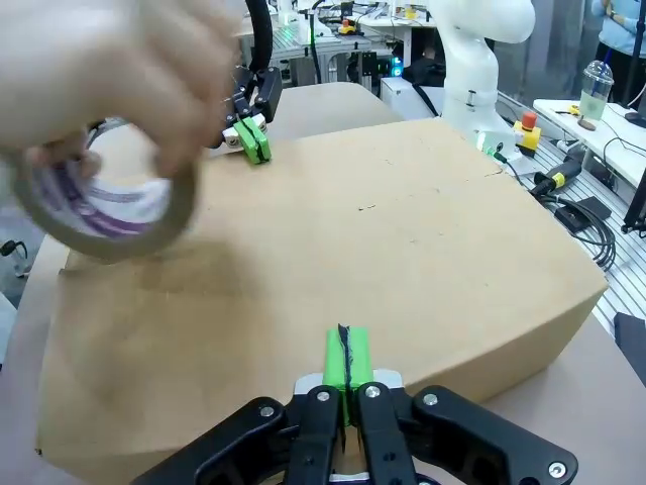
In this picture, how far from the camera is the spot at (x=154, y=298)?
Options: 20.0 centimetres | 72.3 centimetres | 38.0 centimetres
20.0 centimetres
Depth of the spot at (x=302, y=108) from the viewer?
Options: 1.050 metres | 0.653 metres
0.653 metres
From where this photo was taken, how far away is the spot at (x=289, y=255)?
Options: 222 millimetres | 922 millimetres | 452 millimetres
222 millimetres
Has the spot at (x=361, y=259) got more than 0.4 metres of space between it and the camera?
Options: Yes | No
No
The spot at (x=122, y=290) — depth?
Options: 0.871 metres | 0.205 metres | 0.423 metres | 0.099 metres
0.205 metres
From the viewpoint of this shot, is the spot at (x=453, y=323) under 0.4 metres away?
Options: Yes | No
Yes
